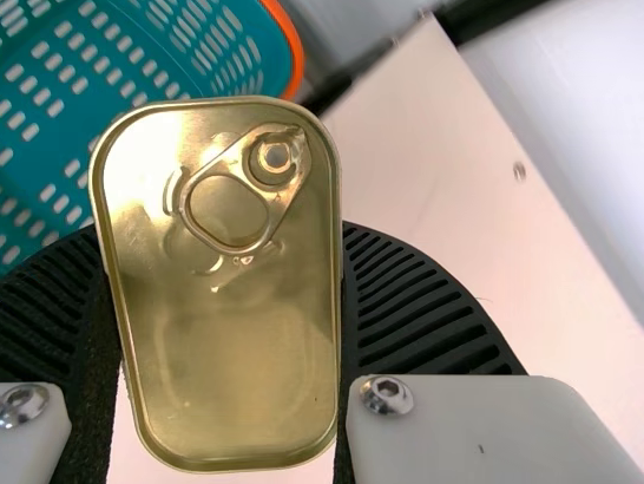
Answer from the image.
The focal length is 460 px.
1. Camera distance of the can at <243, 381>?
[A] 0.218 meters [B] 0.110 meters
B
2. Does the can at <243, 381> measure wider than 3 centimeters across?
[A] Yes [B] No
A
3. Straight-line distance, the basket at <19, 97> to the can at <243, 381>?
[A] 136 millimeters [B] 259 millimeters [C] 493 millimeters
C
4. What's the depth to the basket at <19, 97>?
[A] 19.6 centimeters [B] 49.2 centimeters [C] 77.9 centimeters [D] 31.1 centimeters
B
